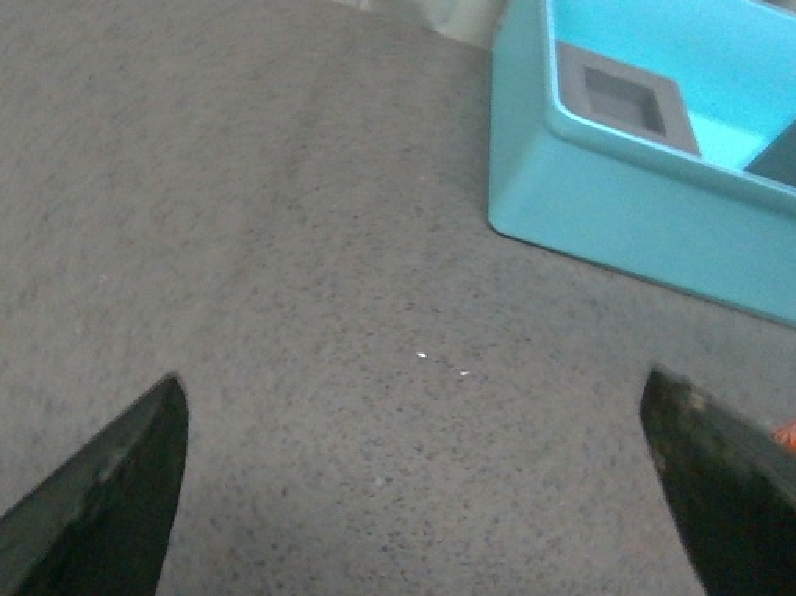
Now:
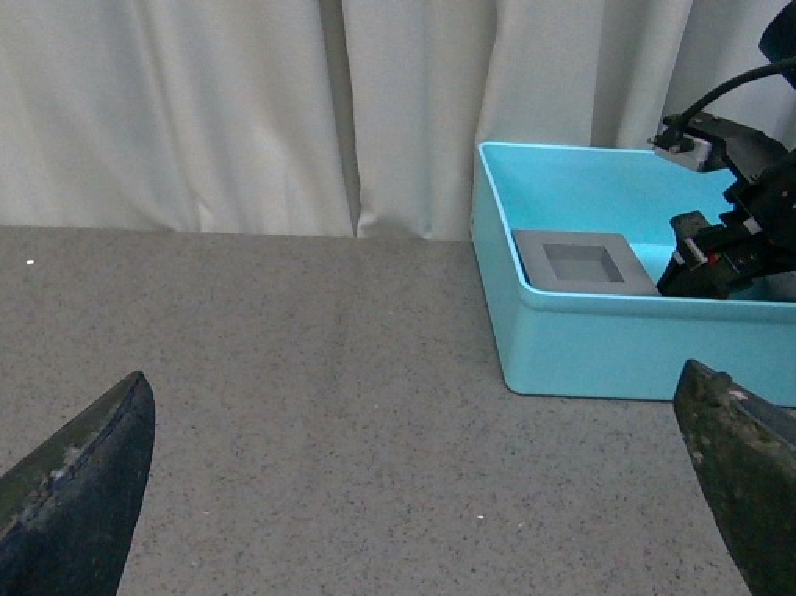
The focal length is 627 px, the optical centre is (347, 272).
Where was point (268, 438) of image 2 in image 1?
[198, 210]
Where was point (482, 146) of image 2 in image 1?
out of view
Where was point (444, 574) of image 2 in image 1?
[367, 407]
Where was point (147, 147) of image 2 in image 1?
out of view
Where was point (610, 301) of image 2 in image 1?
[649, 150]
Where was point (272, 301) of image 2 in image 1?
[240, 54]
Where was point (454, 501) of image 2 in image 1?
[397, 331]
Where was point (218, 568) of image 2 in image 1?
[105, 343]
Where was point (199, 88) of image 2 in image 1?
out of view
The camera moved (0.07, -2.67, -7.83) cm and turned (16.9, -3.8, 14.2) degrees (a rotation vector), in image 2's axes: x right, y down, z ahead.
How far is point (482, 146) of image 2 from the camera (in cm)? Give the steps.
In image 1: out of view, so can't triangulate
Estimated depth ~ 58.9 cm
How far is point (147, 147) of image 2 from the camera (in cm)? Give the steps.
In image 1: out of view, so can't triangulate
Estimated depth ~ 61.5 cm
